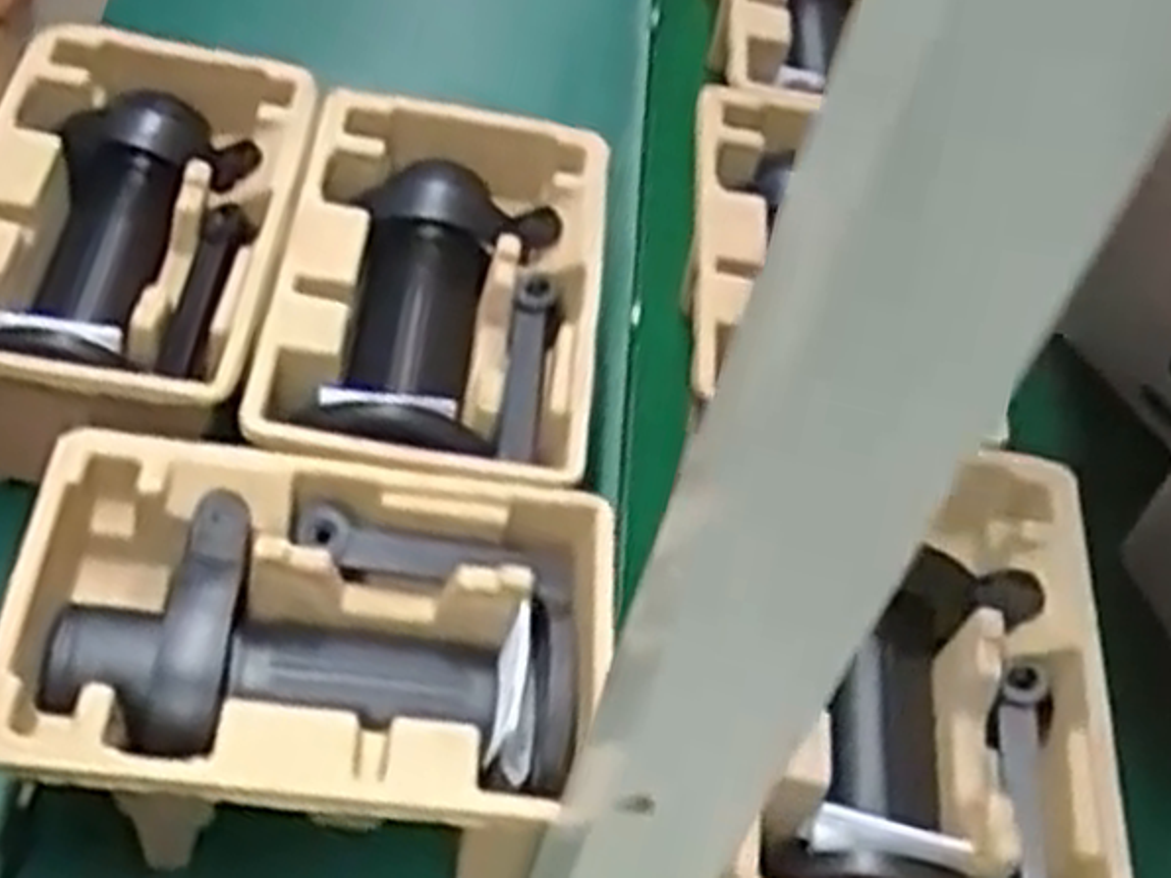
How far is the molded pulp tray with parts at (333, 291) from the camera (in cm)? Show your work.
Edges: (457, 105), (407, 467)
Physical span ~ 17.4 cm
Apparent span = sqrt((457 - 407)**2 + (467 - 105)**2) = 365 px
Focal length ~ 1550 px
Depth = focal length * physical span / apparent span = 1550 * 17.4 / 365 = 73.9 cm
